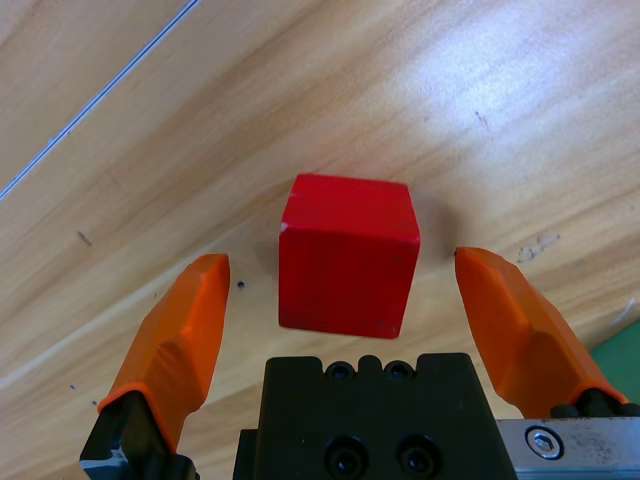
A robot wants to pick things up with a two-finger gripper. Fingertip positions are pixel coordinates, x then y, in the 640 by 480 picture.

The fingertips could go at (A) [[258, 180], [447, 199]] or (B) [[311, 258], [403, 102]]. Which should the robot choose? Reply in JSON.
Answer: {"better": "A", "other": "finger_hits_object"}

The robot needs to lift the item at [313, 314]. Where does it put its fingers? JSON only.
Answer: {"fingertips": [[263, 228], [432, 246]]}

